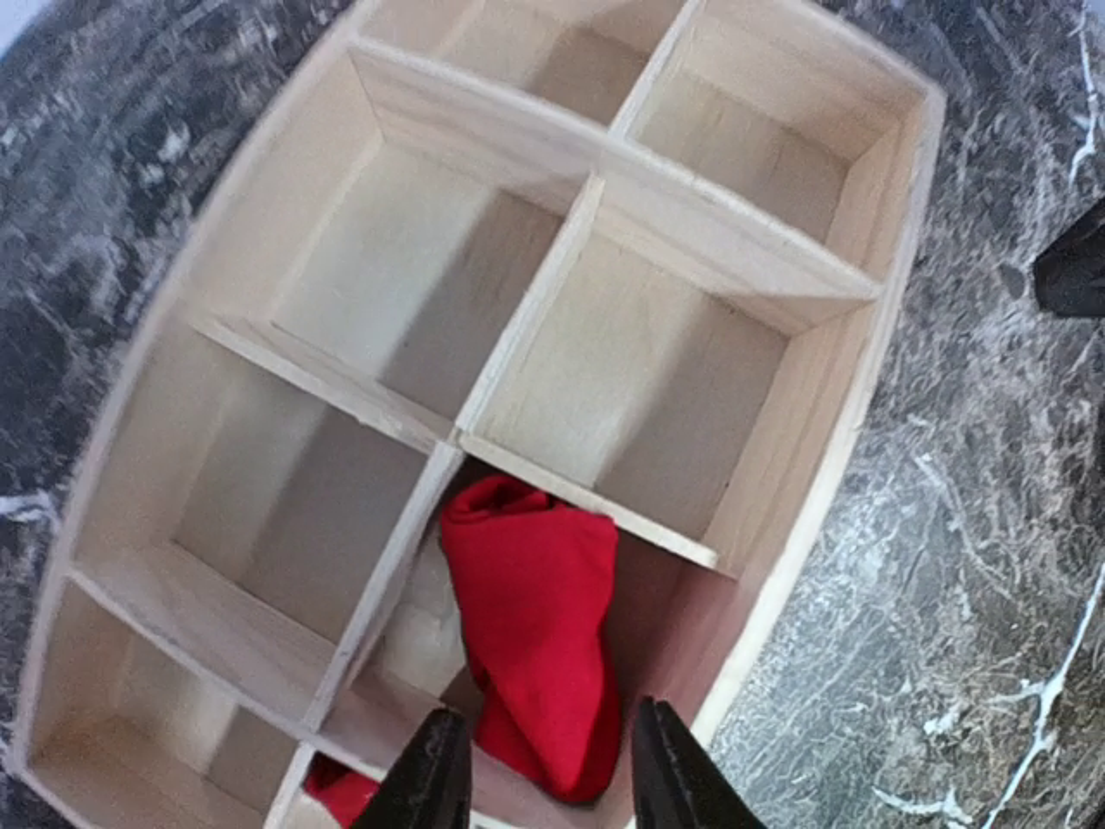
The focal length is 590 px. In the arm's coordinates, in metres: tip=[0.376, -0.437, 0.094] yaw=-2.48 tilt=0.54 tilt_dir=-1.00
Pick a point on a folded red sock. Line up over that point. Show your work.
Folded red sock: at (532, 631)
Spot straight below the gripper: (540, 663)
Error right in the picture ~ -0.002 m
Error up in the picture ~ 0.008 m
Picture right, in the arm's axes = (cos(yaw), sin(yaw)) = (cos(-2.48), sin(-2.48)) = (-0.789, -0.614)
Picture up, in the arm's axes = (-sin(yaw), cos(yaw)) = (0.614, -0.789)
Move = error right * picture right + error up * picture up = -0.002 * (-0.789, -0.614) + 0.008 * (0.614, -0.789) = (0.006, -0.005) m
Target = tip + move = (0.376, -0.437) + (0.006, -0.005) = (0.382, -0.442) m
Length of the move = sqrt(0.006**2 + (-0.005)**2) = 0.008 m
Already lined up (within 0.02 m)? 0.008 < 0.02, so yes
